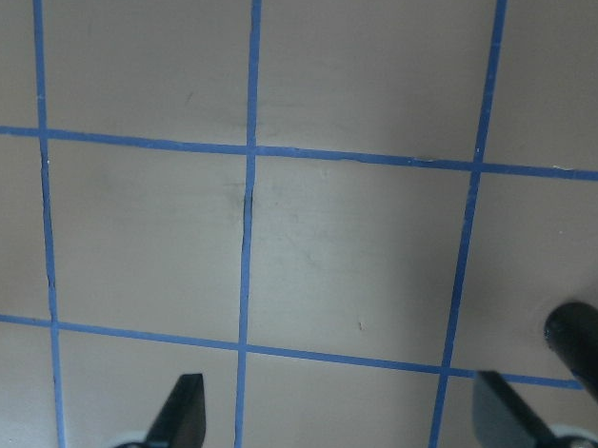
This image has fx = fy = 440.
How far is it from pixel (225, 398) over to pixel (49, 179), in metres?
Somewhere around 0.336 metres.
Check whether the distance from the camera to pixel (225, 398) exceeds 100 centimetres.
no
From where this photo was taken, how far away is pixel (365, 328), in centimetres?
About 51.0 centimetres from the camera.
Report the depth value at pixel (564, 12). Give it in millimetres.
I'd estimate 418 millimetres.
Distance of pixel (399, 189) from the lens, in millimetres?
The depth is 472 millimetres.
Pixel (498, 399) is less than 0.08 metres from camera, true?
no
